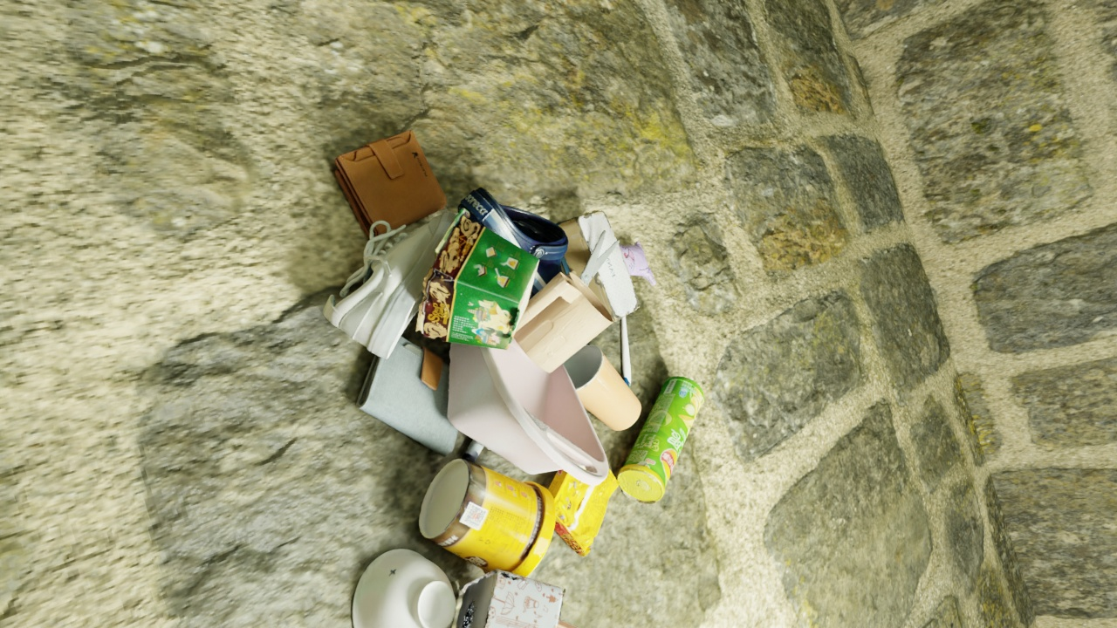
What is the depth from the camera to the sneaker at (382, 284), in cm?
91.1
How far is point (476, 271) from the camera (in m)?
0.836
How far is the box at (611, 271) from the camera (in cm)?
121.4
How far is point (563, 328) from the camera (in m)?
0.948
